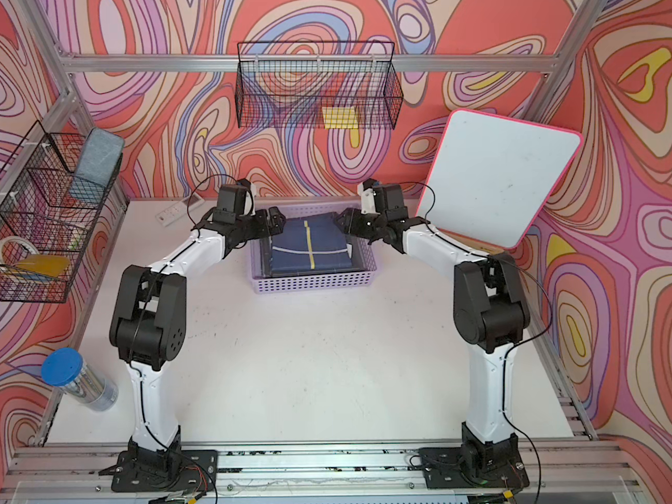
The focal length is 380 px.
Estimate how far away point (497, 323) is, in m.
0.566
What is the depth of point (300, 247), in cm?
103.0
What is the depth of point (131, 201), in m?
1.250
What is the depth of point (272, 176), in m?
1.203
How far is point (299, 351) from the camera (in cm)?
91.2
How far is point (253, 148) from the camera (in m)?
1.123
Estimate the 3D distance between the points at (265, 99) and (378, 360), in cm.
72.2
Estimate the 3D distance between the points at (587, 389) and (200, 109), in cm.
115.4
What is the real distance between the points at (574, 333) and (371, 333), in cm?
46.7
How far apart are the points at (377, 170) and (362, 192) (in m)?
0.279
